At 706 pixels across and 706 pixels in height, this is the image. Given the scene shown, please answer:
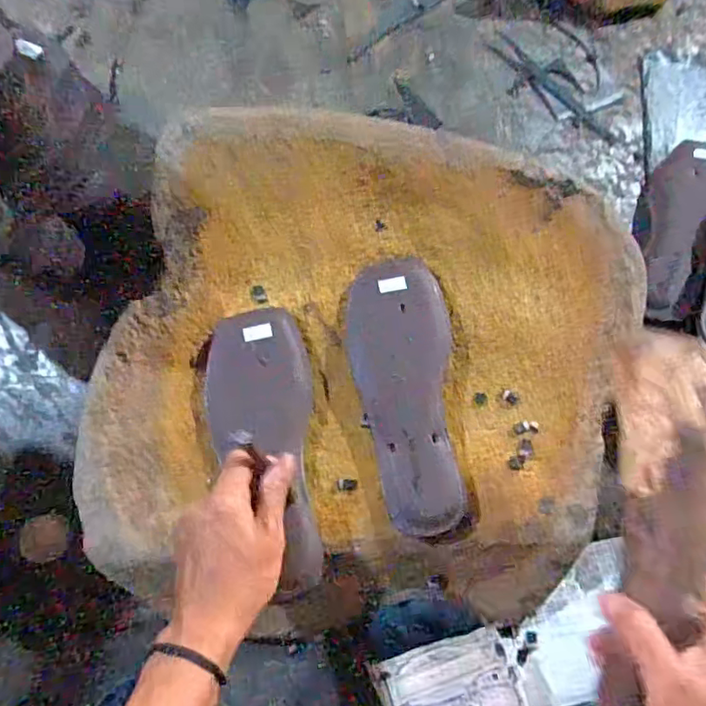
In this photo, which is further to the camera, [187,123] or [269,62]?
[269,62]

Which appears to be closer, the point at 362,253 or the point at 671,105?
the point at 362,253

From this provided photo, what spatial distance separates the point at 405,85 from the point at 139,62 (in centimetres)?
31.5

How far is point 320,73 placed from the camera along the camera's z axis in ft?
2.273

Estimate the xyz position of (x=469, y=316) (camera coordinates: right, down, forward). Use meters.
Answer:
(0.109, -0.034, 0.542)

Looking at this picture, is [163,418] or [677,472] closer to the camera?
[677,472]

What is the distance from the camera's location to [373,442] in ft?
1.630

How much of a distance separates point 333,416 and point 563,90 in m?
0.502

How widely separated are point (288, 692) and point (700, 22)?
35.57 inches

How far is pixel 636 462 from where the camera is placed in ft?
1.248

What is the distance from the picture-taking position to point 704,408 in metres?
0.372

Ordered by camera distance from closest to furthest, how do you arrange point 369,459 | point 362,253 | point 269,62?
point 369,459 < point 362,253 < point 269,62

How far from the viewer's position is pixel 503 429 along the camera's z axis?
511mm

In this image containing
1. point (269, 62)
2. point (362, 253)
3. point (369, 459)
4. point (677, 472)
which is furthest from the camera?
point (269, 62)

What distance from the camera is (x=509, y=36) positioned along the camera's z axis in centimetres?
72.7

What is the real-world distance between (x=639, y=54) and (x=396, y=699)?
30.45 inches

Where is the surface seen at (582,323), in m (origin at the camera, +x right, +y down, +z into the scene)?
(0.208, -0.027, 0.529)

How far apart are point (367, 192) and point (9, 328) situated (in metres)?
0.390

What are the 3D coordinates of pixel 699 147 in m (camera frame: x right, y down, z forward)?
(0.392, -0.232, 0.660)

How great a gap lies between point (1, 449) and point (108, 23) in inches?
20.38

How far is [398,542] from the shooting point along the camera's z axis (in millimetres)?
483

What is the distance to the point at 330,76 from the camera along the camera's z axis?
2.271 ft

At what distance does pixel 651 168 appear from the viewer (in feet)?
2.222
